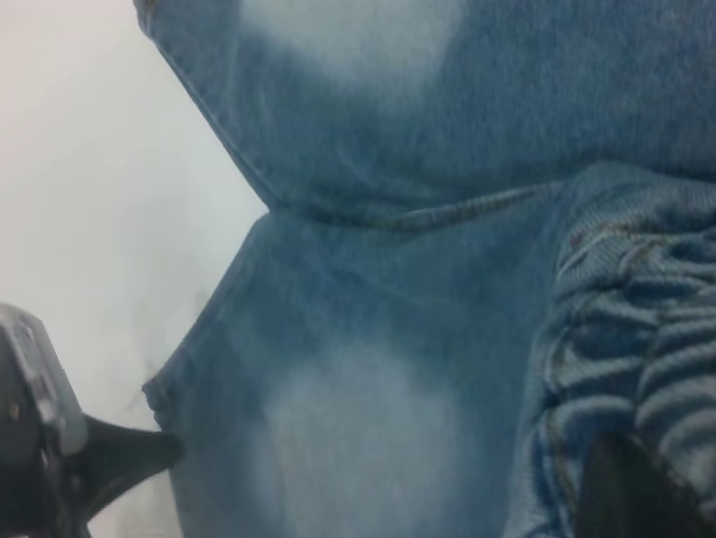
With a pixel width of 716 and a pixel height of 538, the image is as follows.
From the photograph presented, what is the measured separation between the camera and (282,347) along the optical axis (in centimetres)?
46.1

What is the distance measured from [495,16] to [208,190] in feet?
0.768

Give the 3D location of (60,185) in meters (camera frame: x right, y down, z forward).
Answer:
(-0.248, -0.070, 0.662)

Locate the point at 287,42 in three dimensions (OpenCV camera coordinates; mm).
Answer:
(-38, -123, 429)

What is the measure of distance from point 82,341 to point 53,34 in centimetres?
25.3

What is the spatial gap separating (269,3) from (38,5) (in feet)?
1.093

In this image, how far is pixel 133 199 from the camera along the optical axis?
571 millimetres

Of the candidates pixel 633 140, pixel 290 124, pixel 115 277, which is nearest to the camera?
pixel 633 140

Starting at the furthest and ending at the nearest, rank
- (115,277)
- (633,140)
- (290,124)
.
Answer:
(115,277), (290,124), (633,140)

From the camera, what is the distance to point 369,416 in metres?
0.408

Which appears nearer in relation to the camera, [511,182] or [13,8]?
[511,182]

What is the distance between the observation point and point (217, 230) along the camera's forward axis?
19.57 inches

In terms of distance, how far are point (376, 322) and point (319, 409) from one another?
7.1 cm

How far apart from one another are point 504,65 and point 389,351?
14.9cm

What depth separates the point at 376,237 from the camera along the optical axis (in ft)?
1.315

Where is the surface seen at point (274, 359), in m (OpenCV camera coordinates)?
(-0.049, 0.054, 0.467)

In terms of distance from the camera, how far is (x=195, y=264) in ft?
1.695

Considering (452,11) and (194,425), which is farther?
(194,425)

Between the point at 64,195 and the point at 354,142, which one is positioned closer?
the point at 354,142

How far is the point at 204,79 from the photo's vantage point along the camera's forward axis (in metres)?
0.489

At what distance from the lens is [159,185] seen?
21.37 inches

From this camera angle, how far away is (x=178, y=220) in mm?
529
